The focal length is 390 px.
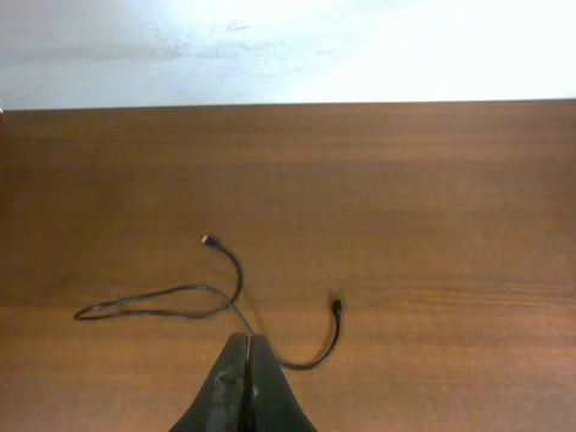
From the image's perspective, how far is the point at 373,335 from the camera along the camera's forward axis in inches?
22.34

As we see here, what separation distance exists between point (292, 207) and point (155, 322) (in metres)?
0.289

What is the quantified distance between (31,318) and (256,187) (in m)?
0.413

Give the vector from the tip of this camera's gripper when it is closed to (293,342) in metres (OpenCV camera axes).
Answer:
(0.016, 0.147, 0.463)

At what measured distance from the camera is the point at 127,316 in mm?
566

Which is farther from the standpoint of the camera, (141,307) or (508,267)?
(508,267)

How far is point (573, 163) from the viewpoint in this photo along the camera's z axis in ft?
2.438

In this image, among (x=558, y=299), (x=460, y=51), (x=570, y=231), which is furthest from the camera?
(x=460, y=51)

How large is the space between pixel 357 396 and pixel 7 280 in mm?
561

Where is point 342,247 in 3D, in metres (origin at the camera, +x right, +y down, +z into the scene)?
(0.086, 0.051, 0.638)

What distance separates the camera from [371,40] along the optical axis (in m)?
0.687

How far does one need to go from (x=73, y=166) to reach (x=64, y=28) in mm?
239

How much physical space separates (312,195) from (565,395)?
0.447 metres

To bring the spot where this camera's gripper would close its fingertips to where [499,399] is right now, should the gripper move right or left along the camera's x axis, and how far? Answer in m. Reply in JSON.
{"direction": "right", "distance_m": 0.286}

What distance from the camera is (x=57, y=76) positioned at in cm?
71.0

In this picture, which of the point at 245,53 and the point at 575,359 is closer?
the point at 575,359

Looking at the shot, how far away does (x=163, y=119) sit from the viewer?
0.771m

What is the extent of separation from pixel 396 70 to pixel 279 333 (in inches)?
20.64

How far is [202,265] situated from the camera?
0.612 meters

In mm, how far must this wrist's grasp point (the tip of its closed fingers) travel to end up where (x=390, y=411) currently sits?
498

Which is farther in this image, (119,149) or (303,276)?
(119,149)

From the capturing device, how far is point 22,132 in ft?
2.440

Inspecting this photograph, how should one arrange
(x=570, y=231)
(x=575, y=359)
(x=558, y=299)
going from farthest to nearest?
(x=570, y=231), (x=558, y=299), (x=575, y=359)

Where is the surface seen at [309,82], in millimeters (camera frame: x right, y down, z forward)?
(39, -259, 759)

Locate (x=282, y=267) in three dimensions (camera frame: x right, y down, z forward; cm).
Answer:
(-1.0, 8.1, 61.7)

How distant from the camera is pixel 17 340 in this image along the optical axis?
540mm

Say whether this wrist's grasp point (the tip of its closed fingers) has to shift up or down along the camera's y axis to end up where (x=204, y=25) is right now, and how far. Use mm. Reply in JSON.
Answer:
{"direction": "up", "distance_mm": 354}
